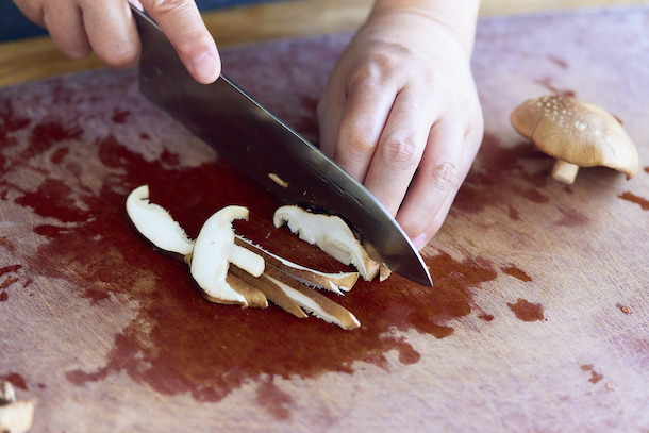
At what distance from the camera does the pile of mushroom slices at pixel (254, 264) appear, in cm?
approx. 29.7 cm
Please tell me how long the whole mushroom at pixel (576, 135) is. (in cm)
approx. 6.3 cm
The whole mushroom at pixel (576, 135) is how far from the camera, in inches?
approx. 13.3 in
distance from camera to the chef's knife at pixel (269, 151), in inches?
approx. 12.8 in
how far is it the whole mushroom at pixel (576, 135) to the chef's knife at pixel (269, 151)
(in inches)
approx. 5.5 in
